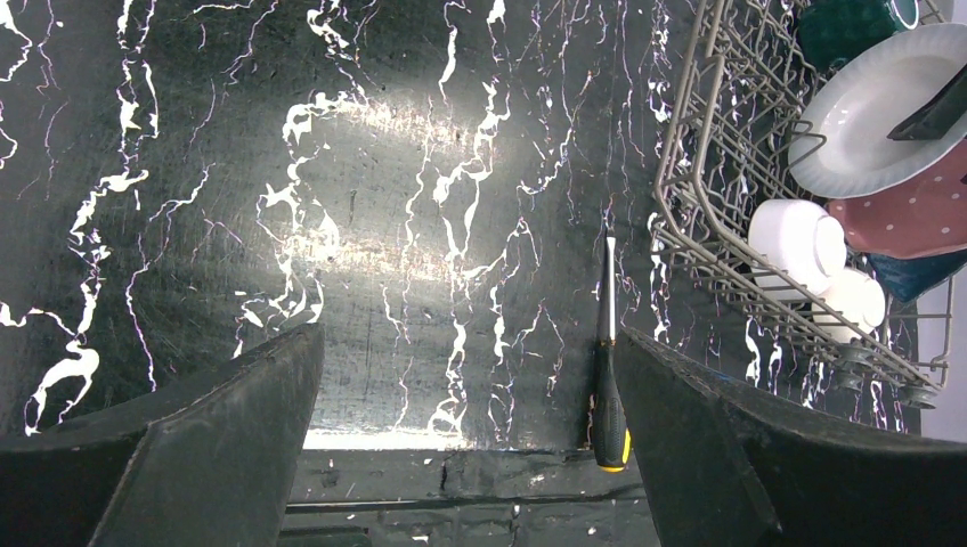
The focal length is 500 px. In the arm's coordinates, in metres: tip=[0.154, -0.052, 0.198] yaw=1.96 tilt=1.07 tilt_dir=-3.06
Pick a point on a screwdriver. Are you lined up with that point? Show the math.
Screwdriver: at (609, 430)
Where the gripper would land if lowered straight down: (328, 334)
Offset right in the picture ≈ 0.212 m
Offset up in the picture ≈ -0.074 m
Picture right, in the arm's axes = (cos(yaw), sin(yaw)) = (cos(1.96), sin(1.96)) = (-0.379, 0.925)
Picture up, in the arm's axes = (-sin(yaw), cos(yaw)) = (-0.925, -0.379)
Move = offset right × picture right + offset up × picture up = 0.212 × (-0.379, 0.925) + (-0.074) × (-0.925, -0.379) = (-0.012, 0.224) m
New position = tip + move = (0.154, -0.052) + (-0.012, 0.224) = (0.142, 0.172) m
Distance to move = √((-0.012)² + 0.224²) = 0.224 m
Lined up (within 0.02 m)? 0.224 ≥ 0.02, so no
